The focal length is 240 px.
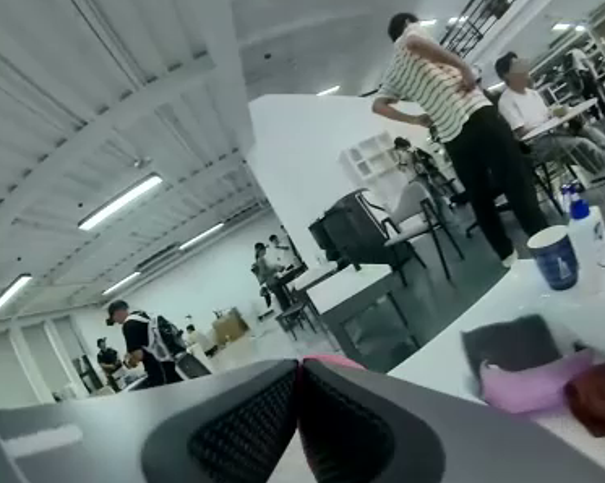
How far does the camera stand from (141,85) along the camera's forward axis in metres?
1.602

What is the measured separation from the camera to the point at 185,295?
4.822 metres

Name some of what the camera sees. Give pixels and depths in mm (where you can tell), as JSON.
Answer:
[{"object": "blue mug", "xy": [552, 258]}, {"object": "grey towel", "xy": [508, 342], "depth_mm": 306}, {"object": "lilac towel", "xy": [534, 380]}]

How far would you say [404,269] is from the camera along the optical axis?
2569 millimetres

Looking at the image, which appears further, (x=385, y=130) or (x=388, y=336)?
(x=385, y=130)

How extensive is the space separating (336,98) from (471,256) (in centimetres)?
383.3

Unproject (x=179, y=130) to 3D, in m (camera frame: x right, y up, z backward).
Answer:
(-1.378, 1.240, -2.438)

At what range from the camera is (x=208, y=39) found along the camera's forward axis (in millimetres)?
1456

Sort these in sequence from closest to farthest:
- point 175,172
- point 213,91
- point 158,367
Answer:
point 158,367 < point 213,91 < point 175,172

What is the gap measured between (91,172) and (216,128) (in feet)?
5.034

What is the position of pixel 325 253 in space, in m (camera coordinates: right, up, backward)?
(0.248, -0.132, -2.669)

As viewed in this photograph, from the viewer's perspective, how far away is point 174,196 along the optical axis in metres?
3.432

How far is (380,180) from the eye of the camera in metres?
3.919

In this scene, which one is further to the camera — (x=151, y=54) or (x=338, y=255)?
(x=338, y=255)

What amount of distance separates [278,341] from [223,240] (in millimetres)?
2534

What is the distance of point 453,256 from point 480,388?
215.2cm

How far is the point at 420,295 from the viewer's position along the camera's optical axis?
177.2cm

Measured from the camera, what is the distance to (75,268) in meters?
3.212
